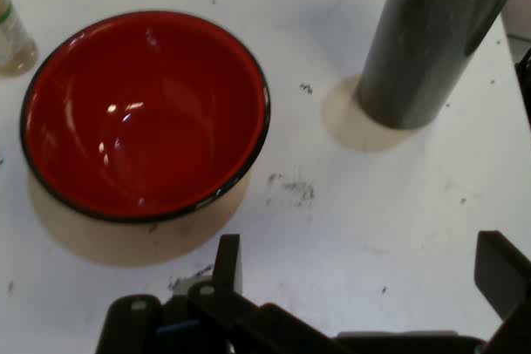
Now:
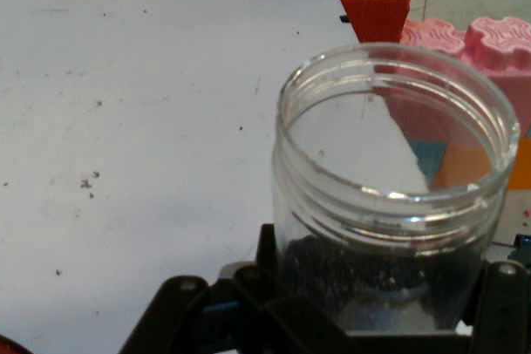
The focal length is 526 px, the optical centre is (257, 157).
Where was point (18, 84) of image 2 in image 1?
out of view
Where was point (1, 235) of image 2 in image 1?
out of view
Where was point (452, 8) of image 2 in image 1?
out of view
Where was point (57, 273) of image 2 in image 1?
[213, 2]
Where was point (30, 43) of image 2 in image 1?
out of view
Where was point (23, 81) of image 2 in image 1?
out of view
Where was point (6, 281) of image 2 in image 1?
[180, 5]
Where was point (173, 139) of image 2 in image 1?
out of view
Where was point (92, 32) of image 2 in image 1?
out of view
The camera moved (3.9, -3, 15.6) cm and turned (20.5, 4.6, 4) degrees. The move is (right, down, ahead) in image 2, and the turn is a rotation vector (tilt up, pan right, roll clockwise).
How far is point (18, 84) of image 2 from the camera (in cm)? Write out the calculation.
Match in image 1: out of view, so can't triangulate
Depth by eye ≈ 44.9 cm
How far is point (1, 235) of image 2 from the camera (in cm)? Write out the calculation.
Match in image 1: out of view, so can't triangulate
Depth by eye ≈ 33.0 cm
